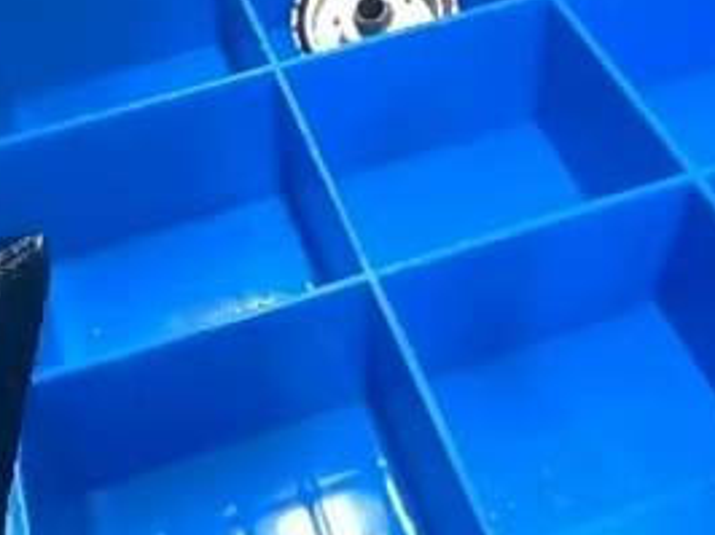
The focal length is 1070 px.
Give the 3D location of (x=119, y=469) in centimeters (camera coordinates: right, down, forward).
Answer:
(-4.0, 3.3, 18.0)

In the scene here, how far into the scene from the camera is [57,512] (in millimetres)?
173

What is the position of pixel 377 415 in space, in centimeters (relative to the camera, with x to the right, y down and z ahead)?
(0.3, 2.5, 18.8)

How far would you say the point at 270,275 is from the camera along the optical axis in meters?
0.208

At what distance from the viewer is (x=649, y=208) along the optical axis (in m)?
0.175

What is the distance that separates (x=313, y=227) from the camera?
19.8 cm

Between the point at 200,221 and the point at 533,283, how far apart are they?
0.224 ft

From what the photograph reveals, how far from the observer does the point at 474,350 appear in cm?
19.4

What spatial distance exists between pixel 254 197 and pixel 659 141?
78mm

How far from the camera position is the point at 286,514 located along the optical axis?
18.3 cm

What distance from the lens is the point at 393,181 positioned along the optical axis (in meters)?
0.219

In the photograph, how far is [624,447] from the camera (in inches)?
7.52

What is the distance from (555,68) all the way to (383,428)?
7.7 centimetres

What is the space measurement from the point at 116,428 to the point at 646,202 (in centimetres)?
9.2

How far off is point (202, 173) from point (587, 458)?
0.283 feet

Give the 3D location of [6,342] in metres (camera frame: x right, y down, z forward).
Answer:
(-0.030, 0.006, 0.091)

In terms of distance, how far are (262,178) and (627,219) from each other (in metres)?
0.071

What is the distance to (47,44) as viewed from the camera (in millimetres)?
220
